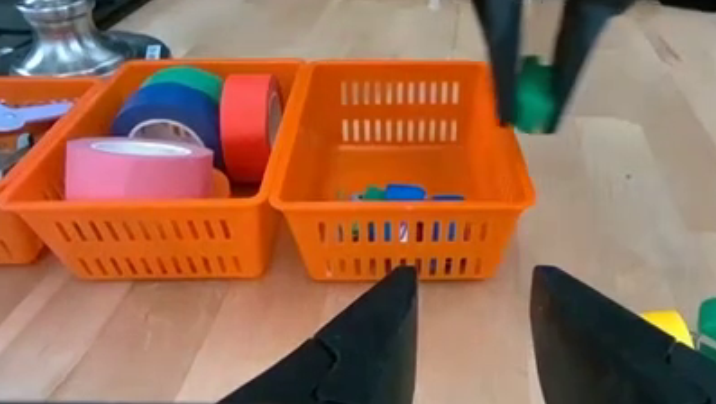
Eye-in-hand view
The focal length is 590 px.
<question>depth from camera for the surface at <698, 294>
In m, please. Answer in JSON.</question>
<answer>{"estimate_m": 0.279}</answer>
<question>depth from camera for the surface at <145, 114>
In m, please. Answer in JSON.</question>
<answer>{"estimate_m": 0.325}</answer>
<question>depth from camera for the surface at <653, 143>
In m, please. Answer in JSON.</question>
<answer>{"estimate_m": 0.395}</answer>
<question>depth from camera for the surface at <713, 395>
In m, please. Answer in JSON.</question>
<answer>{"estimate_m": 0.057}</answer>
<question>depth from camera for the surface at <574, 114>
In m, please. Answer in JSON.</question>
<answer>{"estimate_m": 0.434}</answer>
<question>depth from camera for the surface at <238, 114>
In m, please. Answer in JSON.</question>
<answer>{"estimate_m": 0.332}</answer>
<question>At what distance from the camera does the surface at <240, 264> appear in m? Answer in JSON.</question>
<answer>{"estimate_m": 0.293}</answer>
